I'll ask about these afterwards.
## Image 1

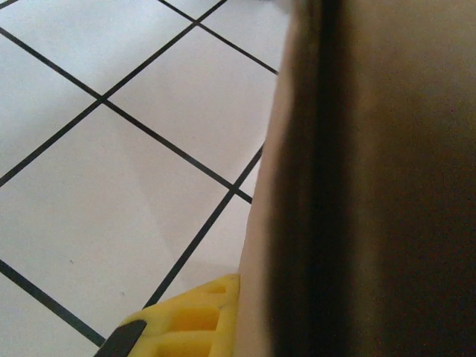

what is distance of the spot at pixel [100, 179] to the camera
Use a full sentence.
The z-distance from the camera to the spot at pixel [100, 179] is 16.2 cm.

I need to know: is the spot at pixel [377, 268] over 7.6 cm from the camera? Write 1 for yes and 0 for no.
1

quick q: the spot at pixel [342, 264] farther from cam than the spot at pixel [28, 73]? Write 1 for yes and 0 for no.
0

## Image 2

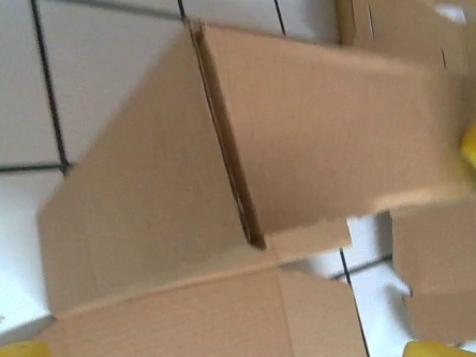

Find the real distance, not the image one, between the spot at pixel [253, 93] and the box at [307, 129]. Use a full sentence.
The spot at pixel [253, 93] and the box at [307, 129] sit about 1.8 cm from each other.

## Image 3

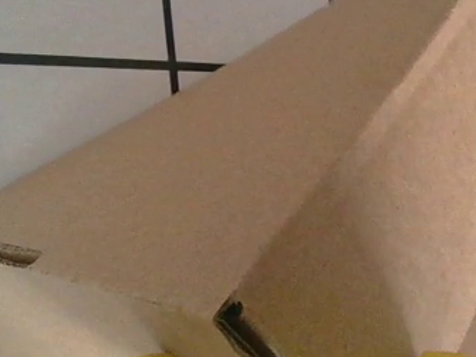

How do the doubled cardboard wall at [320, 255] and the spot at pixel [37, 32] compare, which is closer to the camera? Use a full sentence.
Between the doubled cardboard wall at [320, 255] and the spot at pixel [37, 32], the one more in the foreground is the doubled cardboard wall at [320, 255].

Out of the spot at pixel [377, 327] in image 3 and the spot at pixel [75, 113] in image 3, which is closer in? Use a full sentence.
Between the spot at pixel [377, 327] in image 3 and the spot at pixel [75, 113] in image 3, the one more in the foreground is the spot at pixel [377, 327] in image 3.

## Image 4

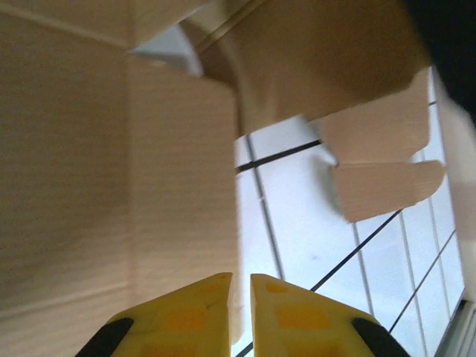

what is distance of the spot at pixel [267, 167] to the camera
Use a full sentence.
The range from the camera to the spot at pixel [267, 167] is 18.9 cm.

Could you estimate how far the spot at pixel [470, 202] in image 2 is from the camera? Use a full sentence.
The camera is separated from the spot at pixel [470, 202] in image 2 by 47.8 cm.

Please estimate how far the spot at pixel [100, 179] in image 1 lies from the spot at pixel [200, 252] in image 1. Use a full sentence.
The straight-line distance between the spot at pixel [100, 179] in image 1 and the spot at pixel [200, 252] in image 1 is 6.9 cm.

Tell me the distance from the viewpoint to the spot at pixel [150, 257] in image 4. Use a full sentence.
The image puts the spot at pixel [150, 257] in image 4 at a depth of 13.4 cm.

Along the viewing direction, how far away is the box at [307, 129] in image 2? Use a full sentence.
Relative to the camera, the box at [307, 129] in image 2 sits at a depth of 10.8 cm.

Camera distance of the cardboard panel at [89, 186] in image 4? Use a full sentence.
The range from the camera to the cardboard panel at [89, 186] in image 4 is 12.0 cm.

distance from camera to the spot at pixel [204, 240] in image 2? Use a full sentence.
Looking through the camera, the spot at pixel [204, 240] in image 2 is about 9.7 cm away.

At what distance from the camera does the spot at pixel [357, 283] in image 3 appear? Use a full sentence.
Measured from the camera, the spot at pixel [357, 283] in image 3 is 8.3 cm away.

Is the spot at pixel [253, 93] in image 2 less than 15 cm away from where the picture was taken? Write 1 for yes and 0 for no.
1

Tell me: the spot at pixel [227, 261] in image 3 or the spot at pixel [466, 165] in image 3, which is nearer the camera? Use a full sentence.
Of the spot at pixel [227, 261] in image 3 and the spot at pixel [466, 165] in image 3, the one in front from the camera's view is the spot at pixel [227, 261] in image 3.

